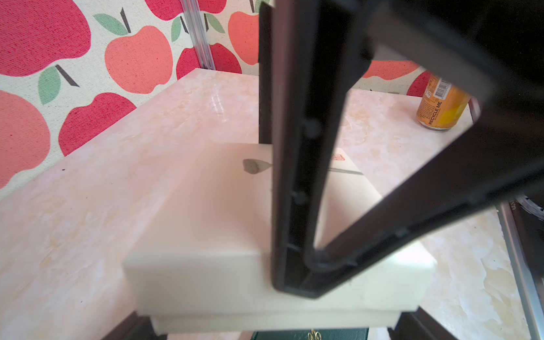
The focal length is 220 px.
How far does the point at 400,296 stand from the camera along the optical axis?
0.234 ft

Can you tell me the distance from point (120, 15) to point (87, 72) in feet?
0.480

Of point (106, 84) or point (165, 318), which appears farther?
point (106, 84)

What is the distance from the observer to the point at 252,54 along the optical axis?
66.5 centimetres

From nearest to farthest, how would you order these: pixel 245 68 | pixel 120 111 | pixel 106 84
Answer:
1. pixel 106 84
2. pixel 120 111
3. pixel 245 68

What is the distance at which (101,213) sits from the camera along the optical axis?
33.5 centimetres

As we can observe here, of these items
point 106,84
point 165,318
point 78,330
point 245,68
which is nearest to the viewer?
point 165,318

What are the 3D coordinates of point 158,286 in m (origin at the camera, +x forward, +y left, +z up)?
(0.068, 0.035, -0.033)

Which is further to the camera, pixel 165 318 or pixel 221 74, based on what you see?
pixel 221 74

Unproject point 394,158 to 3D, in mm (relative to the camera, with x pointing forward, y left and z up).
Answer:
(351, -201, 18)

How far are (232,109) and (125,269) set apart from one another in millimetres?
469

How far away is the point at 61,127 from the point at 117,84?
0.476 ft

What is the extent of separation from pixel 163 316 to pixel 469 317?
27.3 cm

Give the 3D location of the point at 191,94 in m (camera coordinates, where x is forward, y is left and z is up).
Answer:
(0.573, 0.205, 0.182)

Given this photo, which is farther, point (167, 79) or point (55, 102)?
point (167, 79)

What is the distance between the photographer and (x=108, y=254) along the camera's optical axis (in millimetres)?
289

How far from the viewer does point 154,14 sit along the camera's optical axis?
1.897 feet

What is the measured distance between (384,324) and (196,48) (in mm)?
805

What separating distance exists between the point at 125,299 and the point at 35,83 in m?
0.421

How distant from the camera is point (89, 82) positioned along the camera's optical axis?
485 millimetres

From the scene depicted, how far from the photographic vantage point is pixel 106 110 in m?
0.525

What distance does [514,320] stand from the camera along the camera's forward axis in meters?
0.196

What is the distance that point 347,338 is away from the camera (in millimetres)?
173
